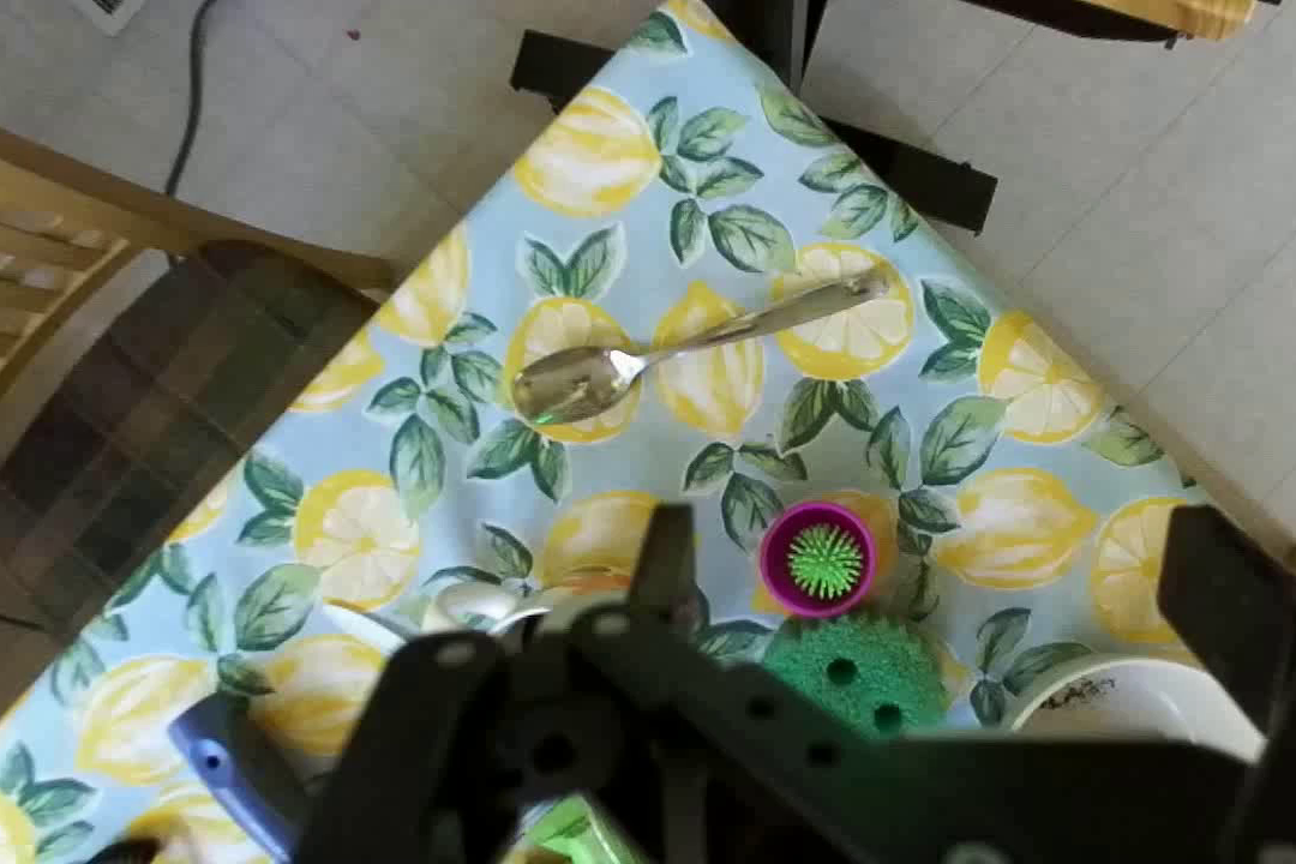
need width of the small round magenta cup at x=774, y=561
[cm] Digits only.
6.0
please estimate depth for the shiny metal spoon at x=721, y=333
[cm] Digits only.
47.8
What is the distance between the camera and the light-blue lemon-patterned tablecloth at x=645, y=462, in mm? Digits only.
487
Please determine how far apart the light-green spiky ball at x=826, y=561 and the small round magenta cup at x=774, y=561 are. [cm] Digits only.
2.7
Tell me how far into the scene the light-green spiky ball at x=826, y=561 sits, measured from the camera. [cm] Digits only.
46.0
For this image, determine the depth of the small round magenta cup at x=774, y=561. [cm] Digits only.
46.2
